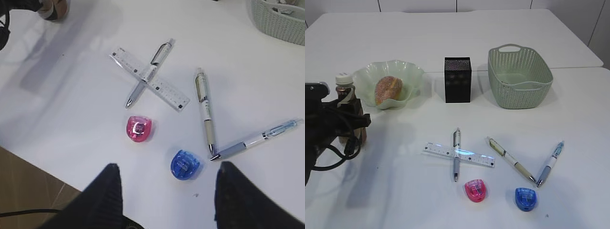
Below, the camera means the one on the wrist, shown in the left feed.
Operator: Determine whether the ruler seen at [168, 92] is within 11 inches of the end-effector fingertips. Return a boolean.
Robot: False
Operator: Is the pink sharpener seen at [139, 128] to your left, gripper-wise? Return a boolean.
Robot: True
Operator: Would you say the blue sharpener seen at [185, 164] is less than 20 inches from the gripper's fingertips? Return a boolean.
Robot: True
